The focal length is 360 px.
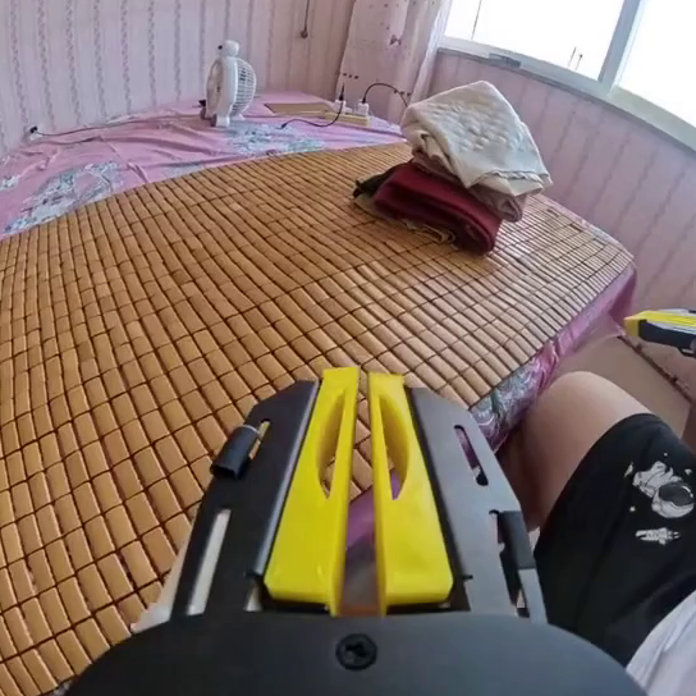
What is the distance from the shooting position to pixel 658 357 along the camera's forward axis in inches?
59.92

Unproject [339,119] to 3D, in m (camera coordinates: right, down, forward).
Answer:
(-0.049, -1.037, 1.463)

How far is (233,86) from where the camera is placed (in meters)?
1.176

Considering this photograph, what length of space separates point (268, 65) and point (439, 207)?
6.674 ft

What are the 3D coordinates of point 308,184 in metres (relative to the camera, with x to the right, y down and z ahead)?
(-0.107, -0.435, 0.911)

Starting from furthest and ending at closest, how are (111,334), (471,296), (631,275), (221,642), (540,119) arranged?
(540,119)
(631,275)
(471,296)
(111,334)
(221,642)

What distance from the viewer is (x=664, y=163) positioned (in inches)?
43.88

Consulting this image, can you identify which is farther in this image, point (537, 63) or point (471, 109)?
point (537, 63)

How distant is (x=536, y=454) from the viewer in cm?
44.7

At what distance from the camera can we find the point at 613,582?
0.222 metres

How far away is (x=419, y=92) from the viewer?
184.2cm

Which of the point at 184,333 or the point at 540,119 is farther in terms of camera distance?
the point at 540,119

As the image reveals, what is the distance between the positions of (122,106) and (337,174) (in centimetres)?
162.4

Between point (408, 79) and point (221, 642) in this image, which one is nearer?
point (221, 642)

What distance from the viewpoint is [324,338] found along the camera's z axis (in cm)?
51.2

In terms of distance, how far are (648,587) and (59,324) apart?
0.805 meters

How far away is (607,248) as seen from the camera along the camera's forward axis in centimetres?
92.9

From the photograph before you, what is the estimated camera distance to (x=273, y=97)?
70.30 inches

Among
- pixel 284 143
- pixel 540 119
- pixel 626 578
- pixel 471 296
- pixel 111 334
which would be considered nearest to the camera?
pixel 626 578

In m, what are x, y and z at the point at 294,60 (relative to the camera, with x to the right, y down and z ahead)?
(-0.375, -1.909, 1.962)

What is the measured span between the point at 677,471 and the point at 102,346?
0.730 metres

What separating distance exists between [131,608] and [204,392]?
258 millimetres

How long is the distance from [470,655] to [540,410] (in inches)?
20.14
